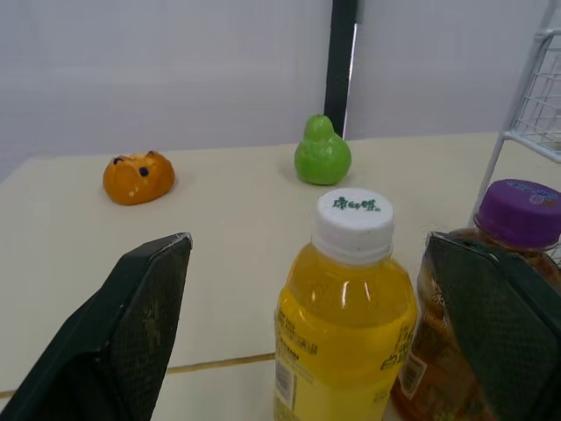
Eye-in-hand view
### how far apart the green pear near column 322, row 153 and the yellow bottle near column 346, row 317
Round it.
0.33 metres

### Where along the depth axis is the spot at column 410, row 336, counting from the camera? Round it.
0.14 metres

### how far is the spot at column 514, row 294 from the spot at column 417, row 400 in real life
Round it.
0.15 metres

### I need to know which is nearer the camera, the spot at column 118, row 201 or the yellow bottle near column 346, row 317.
the yellow bottle near column 346, row 317

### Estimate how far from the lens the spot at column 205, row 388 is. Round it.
0.22 metres

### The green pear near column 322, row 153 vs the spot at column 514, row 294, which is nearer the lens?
the spot at column 514, row 294

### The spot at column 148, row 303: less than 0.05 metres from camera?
no

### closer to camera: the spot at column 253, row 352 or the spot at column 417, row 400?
the spot at column 417, row 400

